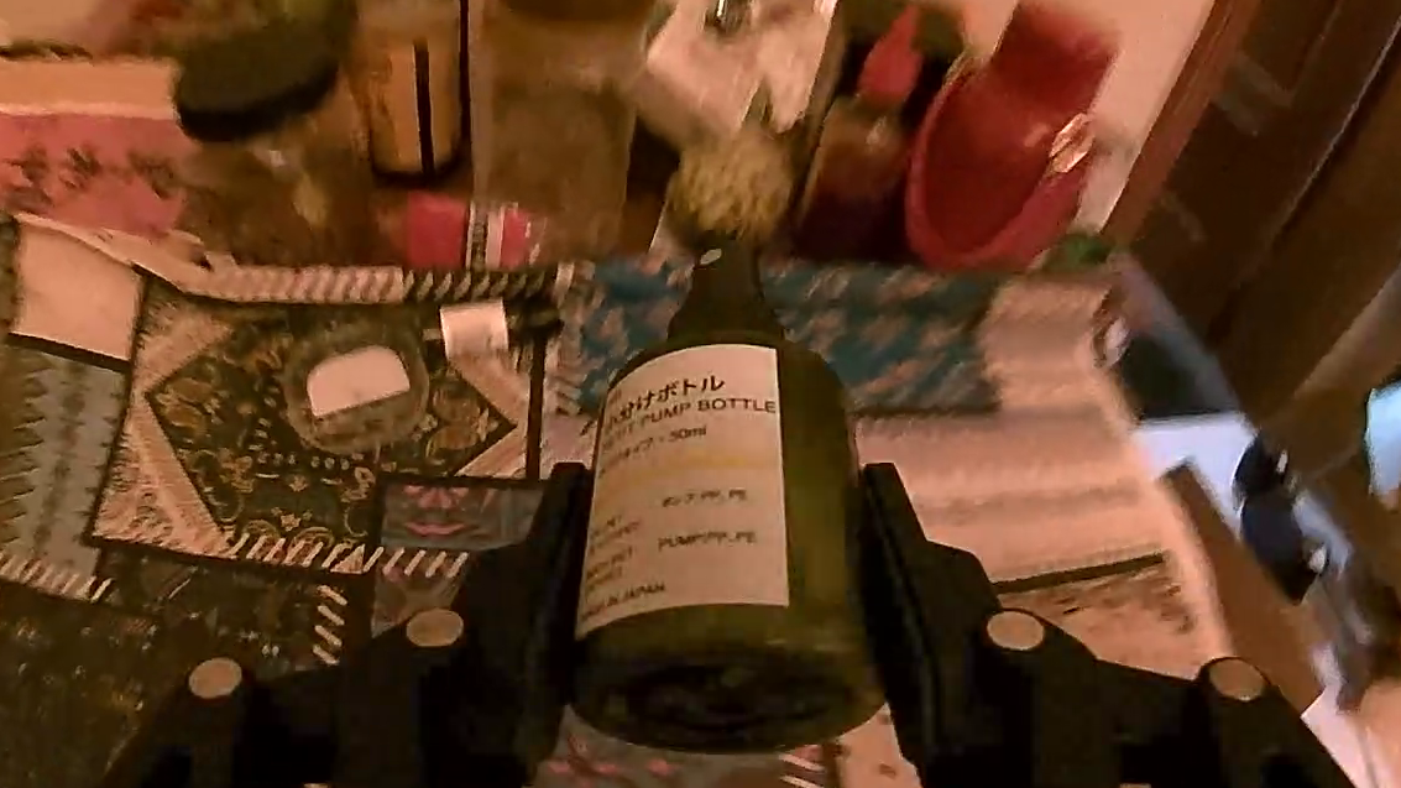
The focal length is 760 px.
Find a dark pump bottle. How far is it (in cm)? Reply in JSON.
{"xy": [722, 606], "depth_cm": 8.1}
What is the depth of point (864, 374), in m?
0.415
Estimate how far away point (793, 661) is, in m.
0.080
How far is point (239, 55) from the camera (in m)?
0.294
